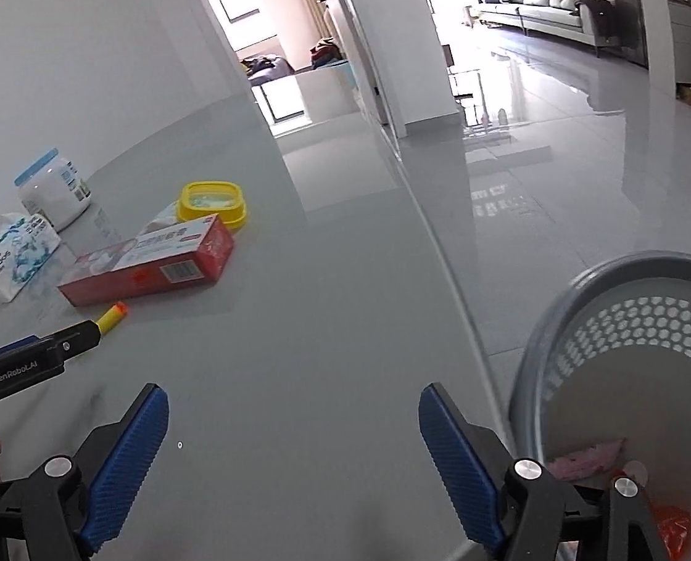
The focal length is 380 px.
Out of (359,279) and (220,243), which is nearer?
(359,279)

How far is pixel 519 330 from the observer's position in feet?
3.410

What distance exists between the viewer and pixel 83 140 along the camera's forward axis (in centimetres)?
97.8

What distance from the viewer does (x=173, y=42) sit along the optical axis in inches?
66.17

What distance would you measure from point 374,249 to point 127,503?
0.229 m

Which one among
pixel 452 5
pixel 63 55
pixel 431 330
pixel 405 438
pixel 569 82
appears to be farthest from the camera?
pixel 452 5

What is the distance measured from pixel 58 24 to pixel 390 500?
5.070 feet

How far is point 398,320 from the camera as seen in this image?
0.713 feet

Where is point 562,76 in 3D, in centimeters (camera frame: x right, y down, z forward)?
(199.3, -181.0, 261.4)

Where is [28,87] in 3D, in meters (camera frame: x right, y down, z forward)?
(-0.876, -0.583, 0.695)

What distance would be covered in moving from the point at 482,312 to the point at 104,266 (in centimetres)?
106.0

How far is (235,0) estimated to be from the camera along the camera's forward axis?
4.572m

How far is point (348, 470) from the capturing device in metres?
0.158

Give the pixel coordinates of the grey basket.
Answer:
[662,434]

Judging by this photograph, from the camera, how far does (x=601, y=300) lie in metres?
0.223

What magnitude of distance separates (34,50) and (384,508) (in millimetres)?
1362

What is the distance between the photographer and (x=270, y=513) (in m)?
0.148

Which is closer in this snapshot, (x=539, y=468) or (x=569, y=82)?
(x=539, y=468)
